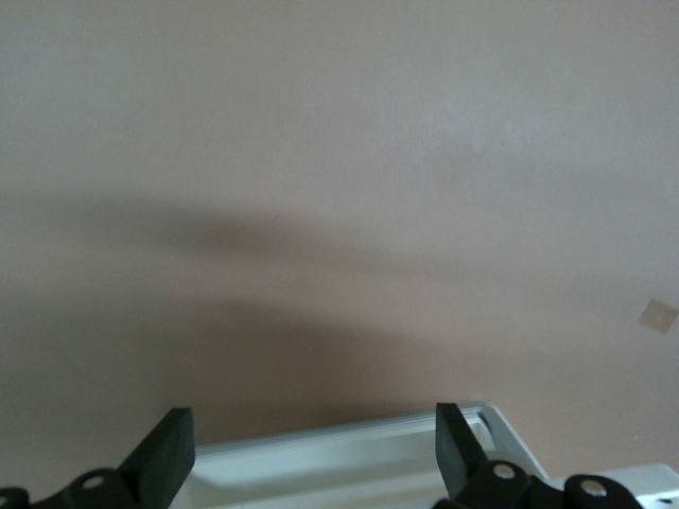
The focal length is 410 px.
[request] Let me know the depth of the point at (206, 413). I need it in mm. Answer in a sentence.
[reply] The point at (206, 413) appears at a camera distance of 343 mm.
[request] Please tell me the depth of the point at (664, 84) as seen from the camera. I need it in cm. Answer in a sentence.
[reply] The camera sees the point at (664, 84) at a depth of 30.5 cm.
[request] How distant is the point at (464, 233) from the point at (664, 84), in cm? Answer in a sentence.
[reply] A straight line from the point at (664, 84) to the point at (464, 233) would be 18.4 cm long.
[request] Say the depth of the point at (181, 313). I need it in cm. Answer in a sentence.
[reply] The z-distance from the camera to the point at (181, 313) is 32.5 cm.
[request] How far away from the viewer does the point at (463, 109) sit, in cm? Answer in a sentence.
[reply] The distance from the camera to the point at (463, 109) is 30.3 cm.
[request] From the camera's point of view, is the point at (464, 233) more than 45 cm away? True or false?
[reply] false
